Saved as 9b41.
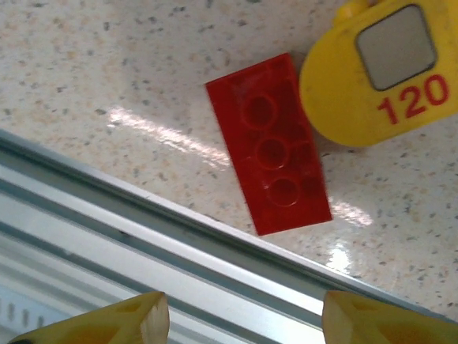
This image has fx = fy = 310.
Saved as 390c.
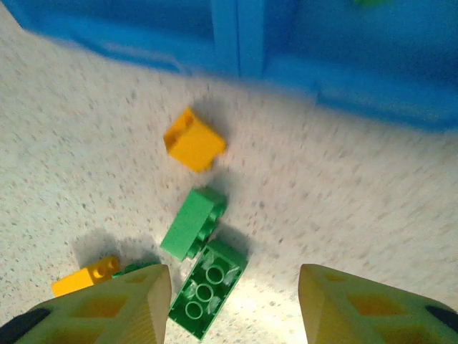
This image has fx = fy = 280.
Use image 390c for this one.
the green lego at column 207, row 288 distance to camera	8 in
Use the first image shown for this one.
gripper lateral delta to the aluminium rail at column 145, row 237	2 in left
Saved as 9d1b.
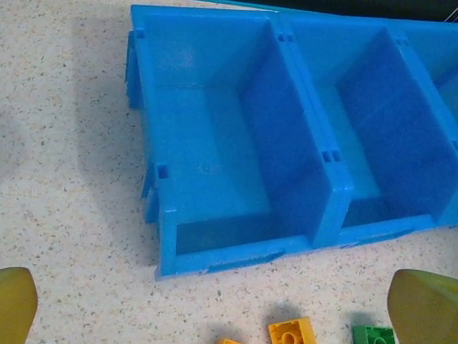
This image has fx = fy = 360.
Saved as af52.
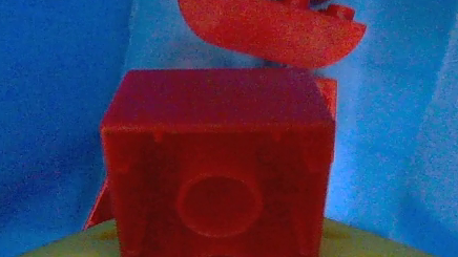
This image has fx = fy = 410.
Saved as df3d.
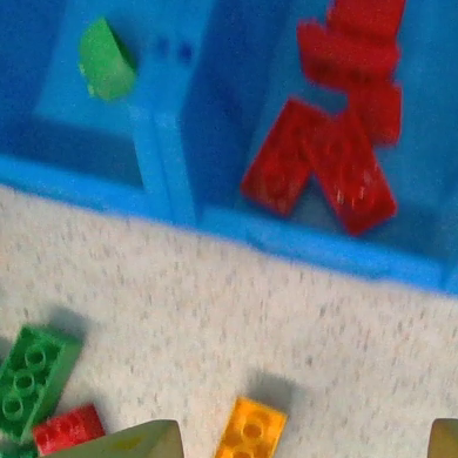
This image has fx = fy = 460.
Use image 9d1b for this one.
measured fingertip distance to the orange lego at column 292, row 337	11 in
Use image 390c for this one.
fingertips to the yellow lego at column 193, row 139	1 in left, 0 in up, 4 in forward
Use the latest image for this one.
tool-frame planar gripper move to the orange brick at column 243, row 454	1 in left, 5 in down
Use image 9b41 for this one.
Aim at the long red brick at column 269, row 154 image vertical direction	up
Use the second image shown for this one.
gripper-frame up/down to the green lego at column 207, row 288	3 in down
